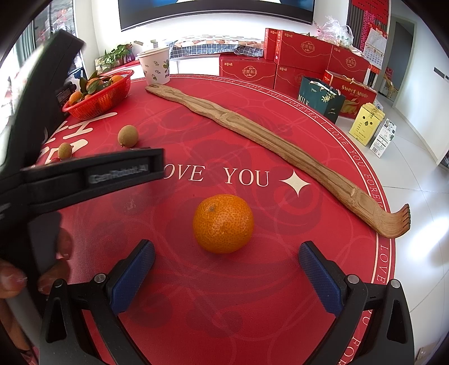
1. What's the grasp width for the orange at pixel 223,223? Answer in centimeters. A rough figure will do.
Around 4 centimeters
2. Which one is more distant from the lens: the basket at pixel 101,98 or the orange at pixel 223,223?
The basket
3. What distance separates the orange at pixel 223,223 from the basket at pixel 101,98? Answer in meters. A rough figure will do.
Around 0.30 meters
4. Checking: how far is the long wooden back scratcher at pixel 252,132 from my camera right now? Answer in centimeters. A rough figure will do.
Around 18 centimeters
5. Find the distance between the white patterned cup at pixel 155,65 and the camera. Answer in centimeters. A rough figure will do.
Around 26 centimeters
